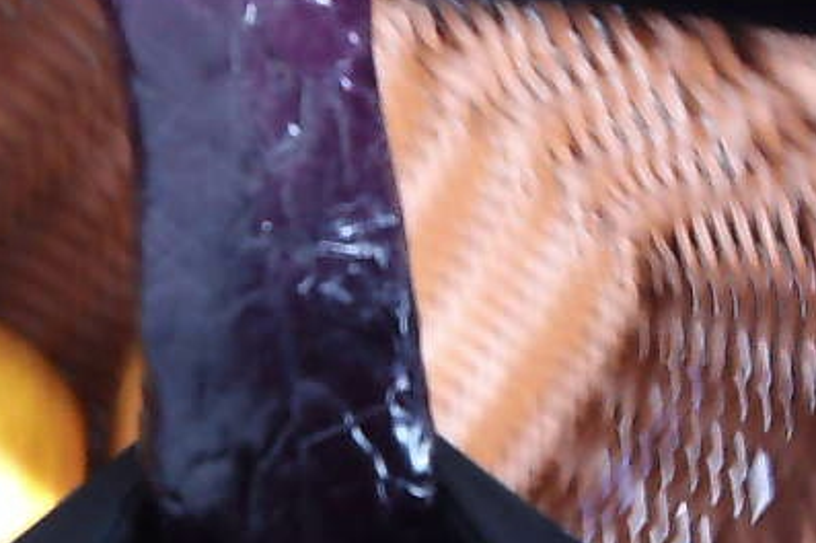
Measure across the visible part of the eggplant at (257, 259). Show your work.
Actual size ~ 2.9 cm
Endpoints: (145, 271), (403, 245)
Size in pixels = sqrt((403 - 145)**2 + (271 - 245)**2) = 259 px
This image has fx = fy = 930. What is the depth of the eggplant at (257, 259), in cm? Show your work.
Distance = focal length * actual size / size in pixels = 930 * 2.9 / 259 = 10.4 cm
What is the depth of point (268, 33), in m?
0.105
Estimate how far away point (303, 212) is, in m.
0.101
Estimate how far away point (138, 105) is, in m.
0.105
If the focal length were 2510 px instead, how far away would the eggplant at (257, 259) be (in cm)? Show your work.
Distance = focal length * actual size / size in pixels = 2510 * 2.9 / 259 = 28.1 cm
